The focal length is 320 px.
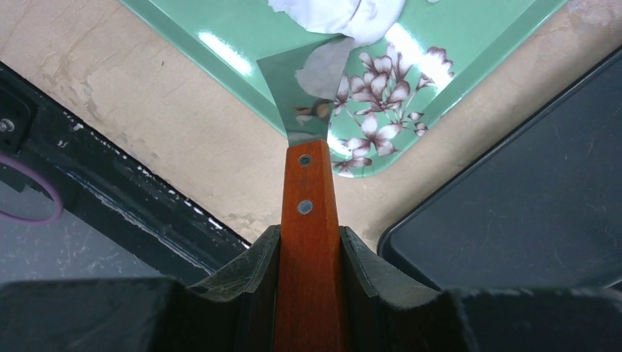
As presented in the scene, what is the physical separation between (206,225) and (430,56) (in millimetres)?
280

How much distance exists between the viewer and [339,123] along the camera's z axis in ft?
0.939

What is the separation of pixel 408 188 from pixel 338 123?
94 mm

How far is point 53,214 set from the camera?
1.206ft

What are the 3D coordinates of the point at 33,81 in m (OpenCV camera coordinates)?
(-0.275, -0.096, 0.305)

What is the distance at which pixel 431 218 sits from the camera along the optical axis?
0.320 meters

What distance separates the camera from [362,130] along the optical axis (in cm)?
28.8

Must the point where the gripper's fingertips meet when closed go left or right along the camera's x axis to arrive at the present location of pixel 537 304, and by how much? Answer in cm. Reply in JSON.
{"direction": "right", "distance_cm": 2.5}

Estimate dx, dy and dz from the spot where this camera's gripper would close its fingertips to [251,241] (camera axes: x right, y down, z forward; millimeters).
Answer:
(-73, 43, 214)

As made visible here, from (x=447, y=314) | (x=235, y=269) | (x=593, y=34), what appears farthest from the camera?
(x=593, y=34)

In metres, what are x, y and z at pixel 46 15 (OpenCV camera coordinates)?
(-0.236, -0.145, 0.276)

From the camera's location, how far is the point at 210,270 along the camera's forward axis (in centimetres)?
38.0

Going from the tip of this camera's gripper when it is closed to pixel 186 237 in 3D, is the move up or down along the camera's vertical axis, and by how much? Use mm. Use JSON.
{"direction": "down", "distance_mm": 40}

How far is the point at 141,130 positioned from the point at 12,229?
0.239m

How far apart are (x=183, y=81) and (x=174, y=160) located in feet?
0.273

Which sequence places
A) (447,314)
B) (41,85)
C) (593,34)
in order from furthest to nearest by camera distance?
(41,85)
(593,34)
(447,314)

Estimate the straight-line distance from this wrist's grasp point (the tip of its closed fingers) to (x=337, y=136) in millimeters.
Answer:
161

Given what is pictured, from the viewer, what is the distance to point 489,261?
336 mm

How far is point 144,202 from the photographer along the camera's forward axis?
35.0 centimetres

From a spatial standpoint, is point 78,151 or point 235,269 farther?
point 78,151

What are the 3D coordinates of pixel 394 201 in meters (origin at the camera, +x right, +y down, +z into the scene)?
(0.077, 0.021, 0.319)

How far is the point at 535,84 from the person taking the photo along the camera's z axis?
256mm

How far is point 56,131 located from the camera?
322 mm

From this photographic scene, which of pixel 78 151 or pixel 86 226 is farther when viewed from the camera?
pixel 86 226

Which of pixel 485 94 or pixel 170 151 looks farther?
pixel 170 151

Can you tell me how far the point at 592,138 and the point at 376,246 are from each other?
21.0cm

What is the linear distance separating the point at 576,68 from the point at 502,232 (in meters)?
0.158
